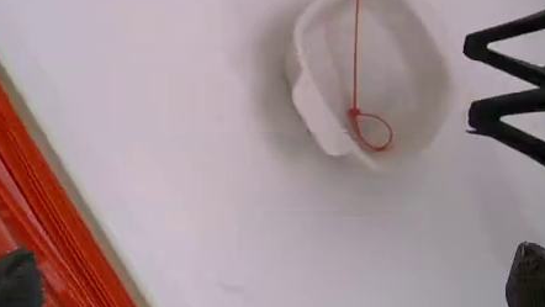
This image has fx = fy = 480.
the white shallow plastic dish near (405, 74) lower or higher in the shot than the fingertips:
higher
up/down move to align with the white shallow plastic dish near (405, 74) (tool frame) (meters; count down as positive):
0.116
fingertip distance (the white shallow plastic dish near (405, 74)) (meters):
0.404
